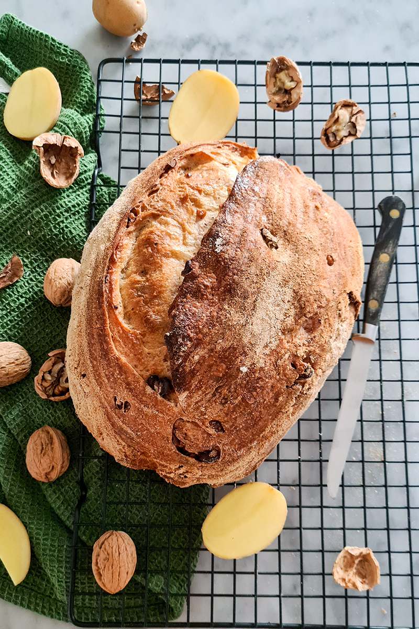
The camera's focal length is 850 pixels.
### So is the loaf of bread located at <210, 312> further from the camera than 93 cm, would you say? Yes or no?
No

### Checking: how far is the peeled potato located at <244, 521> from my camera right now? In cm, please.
58.2 cm

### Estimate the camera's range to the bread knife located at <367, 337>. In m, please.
0.598 m

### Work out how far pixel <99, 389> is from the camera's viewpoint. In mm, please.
528 mm

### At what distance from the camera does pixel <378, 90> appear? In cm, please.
65.6 cm

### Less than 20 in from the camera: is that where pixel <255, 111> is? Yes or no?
No

